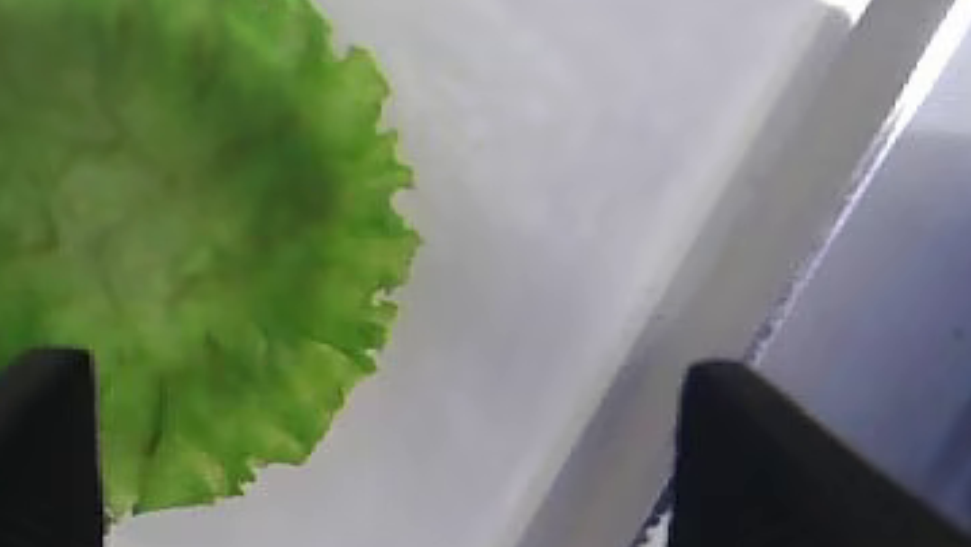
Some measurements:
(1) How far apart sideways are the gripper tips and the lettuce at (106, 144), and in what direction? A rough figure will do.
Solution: left: 0.06 m
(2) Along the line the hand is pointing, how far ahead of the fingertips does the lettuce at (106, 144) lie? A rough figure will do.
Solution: approx. 0.13 m
